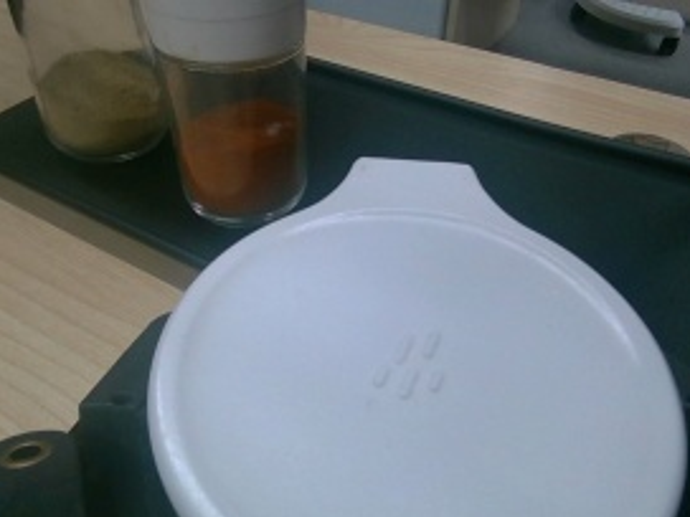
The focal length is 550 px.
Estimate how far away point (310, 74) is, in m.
0.415
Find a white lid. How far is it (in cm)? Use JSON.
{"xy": [417, 391], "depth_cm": 7.3}
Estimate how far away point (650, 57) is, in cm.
187.7
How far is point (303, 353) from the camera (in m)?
0.077
